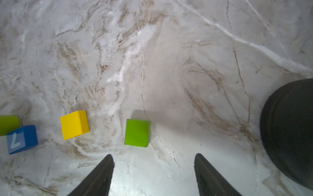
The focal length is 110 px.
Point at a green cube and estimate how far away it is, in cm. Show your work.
Location: (137, 133)
Opposite edges: (125, 131), (149, 134)
Span in pixels = sqrt((149 - 125)^2 + (134 - 131)^2) = 24 px
Real span ≈ 3.1 cm
Distance from the camera = focal length * real span / span in pixels = 110 * 3.1 / 24 = 14.2 cm
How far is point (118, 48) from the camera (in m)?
0.171
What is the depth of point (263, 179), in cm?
12.6
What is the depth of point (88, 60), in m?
0.175
